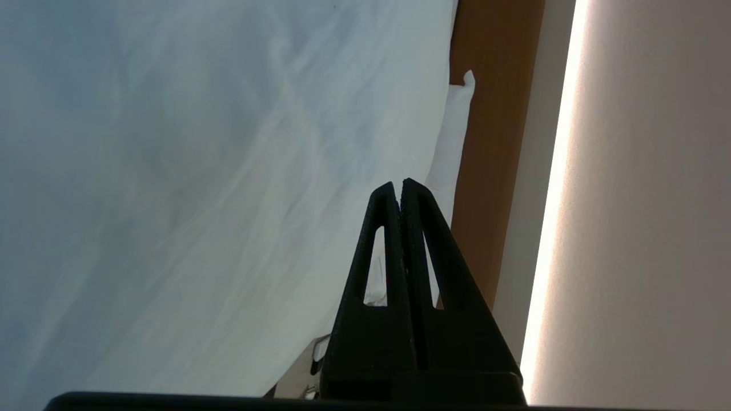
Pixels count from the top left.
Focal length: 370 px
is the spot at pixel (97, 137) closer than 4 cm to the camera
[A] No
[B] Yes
A
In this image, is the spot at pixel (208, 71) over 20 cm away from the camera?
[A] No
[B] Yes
A
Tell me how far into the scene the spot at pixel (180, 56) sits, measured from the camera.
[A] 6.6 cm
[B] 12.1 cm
B
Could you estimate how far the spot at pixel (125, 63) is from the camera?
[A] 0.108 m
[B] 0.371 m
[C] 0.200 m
A
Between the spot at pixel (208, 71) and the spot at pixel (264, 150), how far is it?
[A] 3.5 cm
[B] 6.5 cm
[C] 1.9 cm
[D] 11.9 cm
A
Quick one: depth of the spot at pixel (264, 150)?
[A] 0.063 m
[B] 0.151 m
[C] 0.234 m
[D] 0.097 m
B
